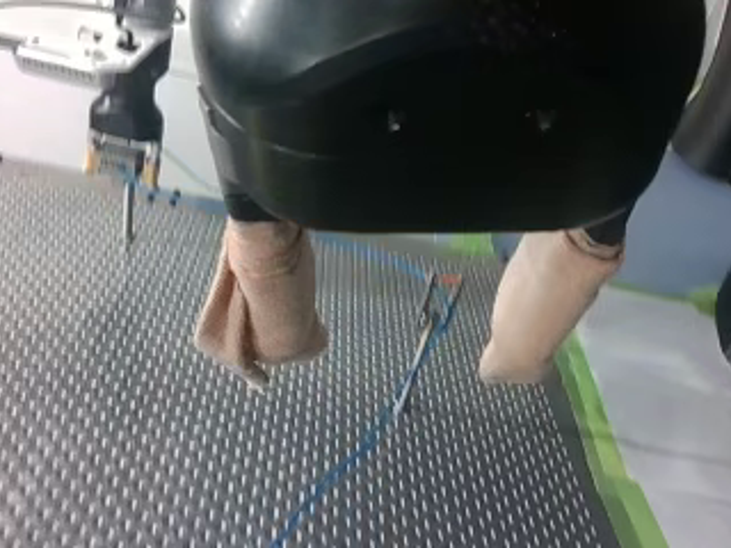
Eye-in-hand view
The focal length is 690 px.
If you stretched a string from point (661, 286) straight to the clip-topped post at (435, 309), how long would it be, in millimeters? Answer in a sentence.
In the real scene, point (661, 286) and the clip-topped post at (435, 309) are separated by 457 mm, point to point.
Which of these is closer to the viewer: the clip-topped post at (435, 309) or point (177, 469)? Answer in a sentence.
When the clip-topped post at (435, 309) and point (177, 469) are compared by distance to the camera, the closer is point (177, 469).
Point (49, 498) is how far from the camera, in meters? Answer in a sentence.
The camera is separated from point (49, 498) by 0.527 m.
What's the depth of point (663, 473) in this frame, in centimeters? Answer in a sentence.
From the lens, point (663, 473) is about 71.9 cm away.
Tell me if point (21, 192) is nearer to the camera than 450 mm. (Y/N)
N
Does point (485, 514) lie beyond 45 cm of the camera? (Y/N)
Y
